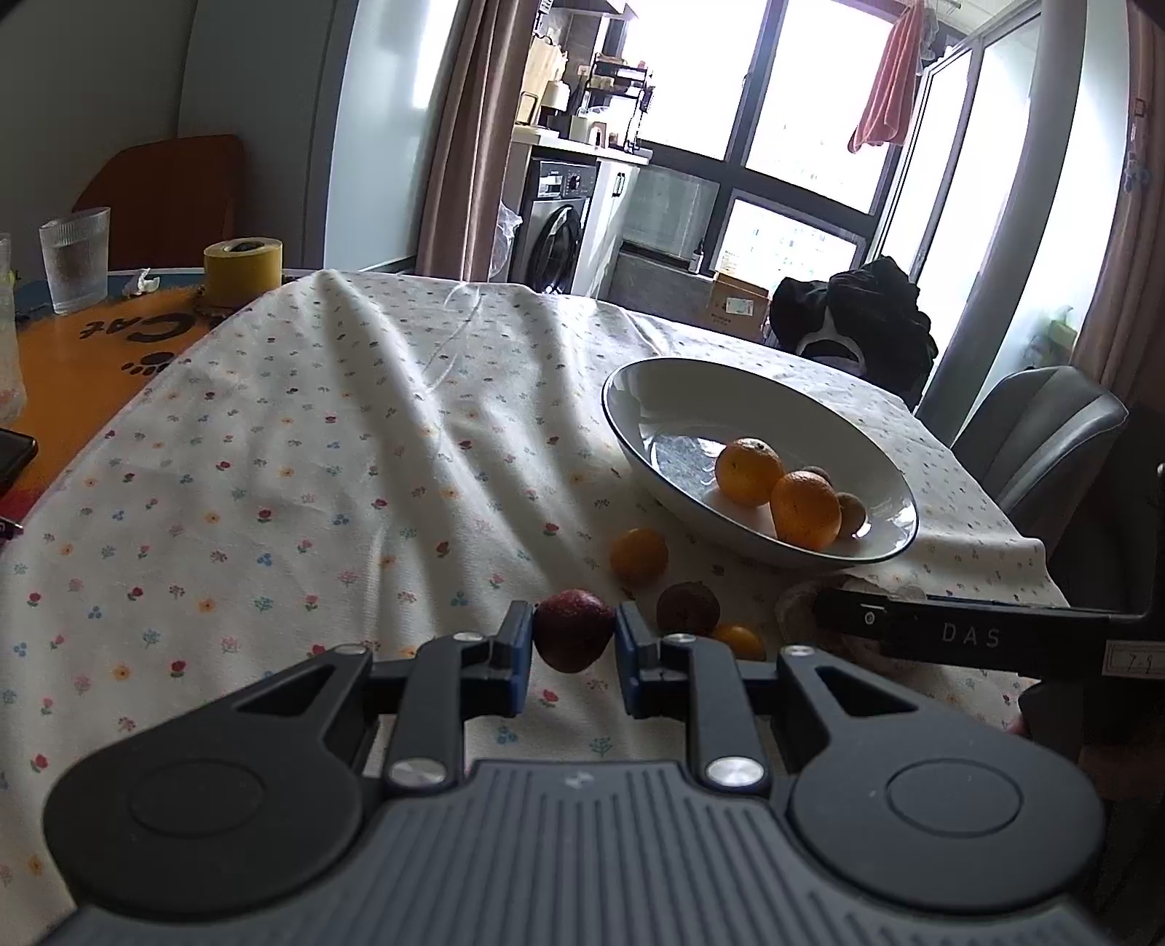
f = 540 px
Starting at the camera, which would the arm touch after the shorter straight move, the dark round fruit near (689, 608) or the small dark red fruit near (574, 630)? The small dark red fruit
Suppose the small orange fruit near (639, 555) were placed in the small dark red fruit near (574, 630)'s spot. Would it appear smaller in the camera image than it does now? No
